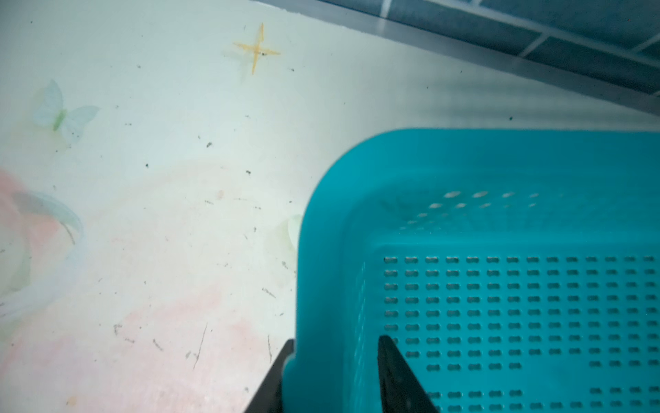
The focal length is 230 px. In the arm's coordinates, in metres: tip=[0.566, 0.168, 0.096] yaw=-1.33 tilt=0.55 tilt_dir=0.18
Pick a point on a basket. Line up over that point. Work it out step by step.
Basket: pixel (463, 150)
Going straight down, the gripper lands at: (328, 295)
Offset right in the image ≈ 0.039 m
Offset up in the image ≈ 0.067 m
Image right, in the arm's axes = (cos(yaw), sin(yaw)) = (cos(-1.33), sin(-1.33)) = (0.238, -0.971)
Image up, in the arm's axes = (-sin(yaw), cos(yaw)) = (0.971, 0.238)
Move = offset right × image right + offset up × image up = 0.039 × (0.238, -0.971) + 0.067 × (0.971, 0.238) = (0.074, -0.022) m
New position = tip + move = (0.566, 0.168) + (0.074, -0.022) = (0.640, 0.146) m
Length of the move = √(0.074² + (-0.022)²) = 0.077 m
Lined up already (within 0.02 m)? 0.077 ≥ 0.02, so no
